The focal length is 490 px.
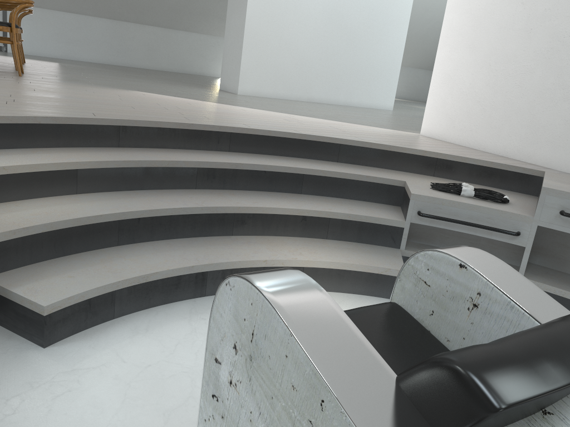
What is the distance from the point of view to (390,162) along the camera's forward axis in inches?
138

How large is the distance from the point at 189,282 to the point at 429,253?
1.22 m

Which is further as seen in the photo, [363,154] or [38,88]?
[38,88]

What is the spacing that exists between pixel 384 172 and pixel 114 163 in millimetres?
1766

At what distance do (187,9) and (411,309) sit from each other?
1004 cm

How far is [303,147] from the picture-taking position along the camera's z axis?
3467 millimetres

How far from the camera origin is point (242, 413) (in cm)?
113

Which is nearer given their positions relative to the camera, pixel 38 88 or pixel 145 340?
pixel 145 340

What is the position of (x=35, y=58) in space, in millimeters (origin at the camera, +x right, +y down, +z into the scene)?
(-4469, -2526, 8853)

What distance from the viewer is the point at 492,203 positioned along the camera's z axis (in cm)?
288

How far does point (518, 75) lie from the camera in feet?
11.9

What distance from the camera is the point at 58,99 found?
3451 mm

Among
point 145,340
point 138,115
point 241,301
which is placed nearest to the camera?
point 241,301

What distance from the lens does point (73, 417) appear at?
152cm

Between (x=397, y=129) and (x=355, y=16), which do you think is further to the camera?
(x=355, y=16)

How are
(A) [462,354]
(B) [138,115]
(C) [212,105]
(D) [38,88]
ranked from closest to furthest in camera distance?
(A) [462,354] < (B) [138,115] < (D) [38,88] < (C) [212,105]

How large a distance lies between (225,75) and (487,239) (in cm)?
491

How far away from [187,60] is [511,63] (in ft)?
28.6

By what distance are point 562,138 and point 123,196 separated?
2849 mm

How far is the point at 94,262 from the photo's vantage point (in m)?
2.20

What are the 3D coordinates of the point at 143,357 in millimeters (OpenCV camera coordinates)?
(-531, 600, 1858)

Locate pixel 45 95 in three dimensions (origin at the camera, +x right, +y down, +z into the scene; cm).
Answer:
(-173, -74, 357)

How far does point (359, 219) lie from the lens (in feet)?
9.54
